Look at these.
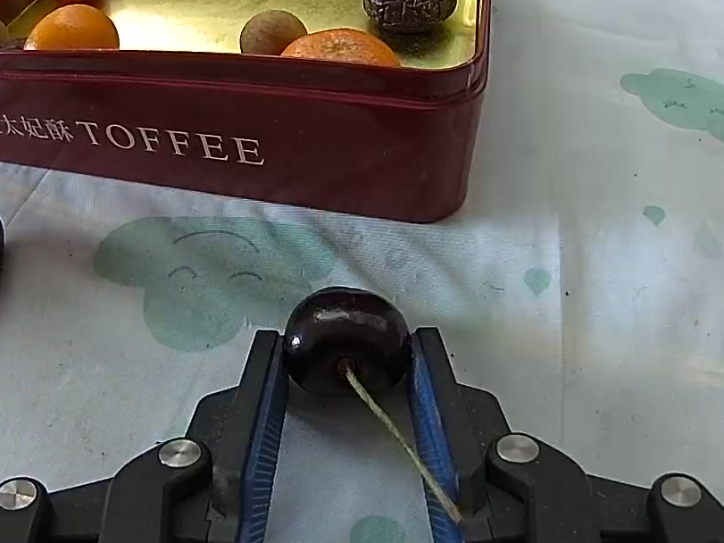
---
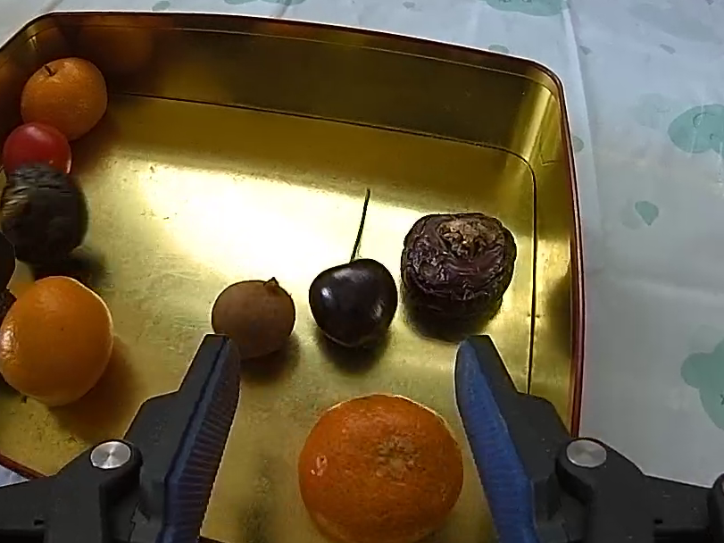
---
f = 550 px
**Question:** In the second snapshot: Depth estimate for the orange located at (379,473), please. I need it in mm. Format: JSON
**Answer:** {"answer_mm": 118}

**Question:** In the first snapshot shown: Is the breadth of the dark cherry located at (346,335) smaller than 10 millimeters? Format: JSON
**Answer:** {"answer": false}

